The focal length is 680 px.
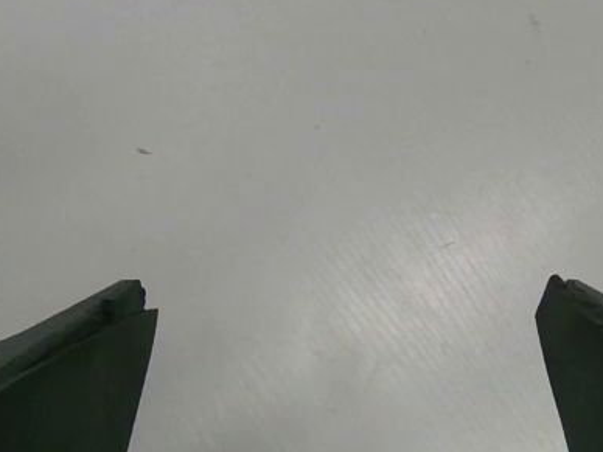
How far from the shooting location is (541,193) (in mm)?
351

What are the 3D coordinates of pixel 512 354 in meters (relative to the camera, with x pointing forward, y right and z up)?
(0.333, 0.106, -0.065)

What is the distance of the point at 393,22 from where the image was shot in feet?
1.207

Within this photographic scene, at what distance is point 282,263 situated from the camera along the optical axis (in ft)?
1.113

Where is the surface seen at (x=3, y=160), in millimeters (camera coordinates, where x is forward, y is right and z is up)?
(346, -146, 32)

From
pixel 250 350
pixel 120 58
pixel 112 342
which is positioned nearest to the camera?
pixel 112 342

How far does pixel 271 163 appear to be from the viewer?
349mm

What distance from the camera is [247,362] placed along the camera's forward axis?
0.329 metres

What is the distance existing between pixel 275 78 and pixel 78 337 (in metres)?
0.266

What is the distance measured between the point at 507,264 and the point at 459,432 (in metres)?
0.088

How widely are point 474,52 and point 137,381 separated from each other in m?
0.288

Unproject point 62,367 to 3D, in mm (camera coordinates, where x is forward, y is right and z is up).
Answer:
(106, -36, -21)

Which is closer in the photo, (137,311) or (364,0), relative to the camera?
(137,311)

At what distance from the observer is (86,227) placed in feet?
1.115

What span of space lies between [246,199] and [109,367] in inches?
8.76

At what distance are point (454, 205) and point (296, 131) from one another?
0.091 m

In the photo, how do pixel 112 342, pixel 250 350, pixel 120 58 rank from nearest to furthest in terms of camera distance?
pixel 112 342 → pixel 250 350 → pixel 120 58

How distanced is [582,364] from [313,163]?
23.9 cm

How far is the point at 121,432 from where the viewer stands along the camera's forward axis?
13.5 centimetres

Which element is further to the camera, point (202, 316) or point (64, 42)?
point (64, 42)

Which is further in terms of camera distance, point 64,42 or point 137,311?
point 64,42

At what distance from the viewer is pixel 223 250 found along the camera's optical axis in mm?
339

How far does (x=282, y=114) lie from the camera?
35.5cm
